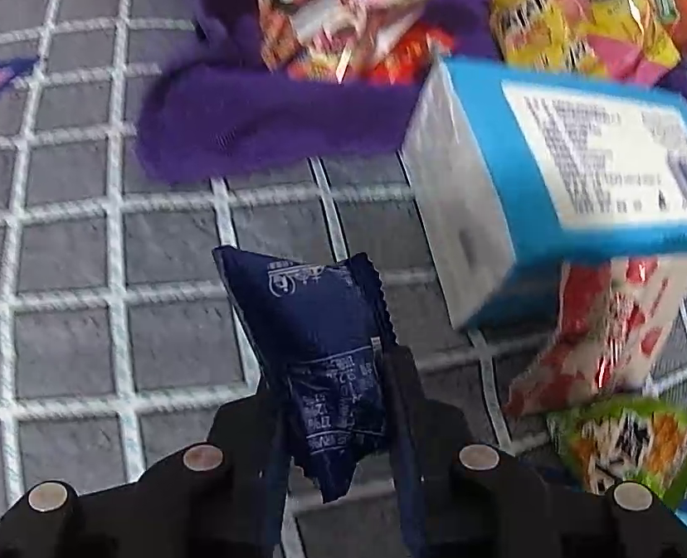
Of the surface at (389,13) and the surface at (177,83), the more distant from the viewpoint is the surface at (389,13).
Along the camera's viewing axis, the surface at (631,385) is 19.1 centimetres out.
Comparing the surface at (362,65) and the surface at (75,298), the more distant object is the surface at (362,65).
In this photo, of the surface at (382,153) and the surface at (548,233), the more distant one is the surface at (382,153).
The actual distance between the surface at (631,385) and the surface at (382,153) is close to 15.1 centimetres.
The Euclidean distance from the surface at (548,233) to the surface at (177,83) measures 14.2 centimetres.
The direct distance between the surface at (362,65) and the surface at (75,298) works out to 15.3 centimetres.
